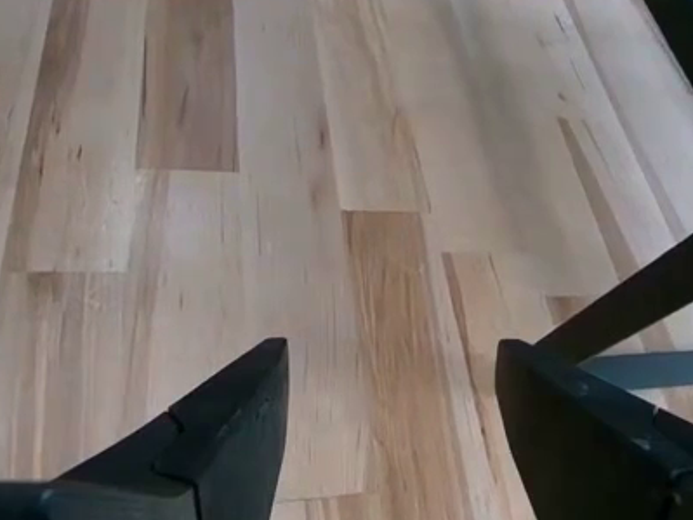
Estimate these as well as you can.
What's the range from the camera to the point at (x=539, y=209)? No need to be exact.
roughly 11 inches

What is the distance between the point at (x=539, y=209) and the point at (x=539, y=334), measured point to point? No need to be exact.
roughly 3 inches

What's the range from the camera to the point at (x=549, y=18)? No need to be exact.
roughly 15 inches

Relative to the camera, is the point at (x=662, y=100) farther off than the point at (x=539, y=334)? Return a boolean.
true

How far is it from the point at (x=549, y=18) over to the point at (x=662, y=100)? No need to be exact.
roughly 4 inches

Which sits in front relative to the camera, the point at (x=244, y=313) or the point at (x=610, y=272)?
the point at (x=244, y=313)

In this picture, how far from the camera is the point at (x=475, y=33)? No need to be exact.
roughly 14 inches

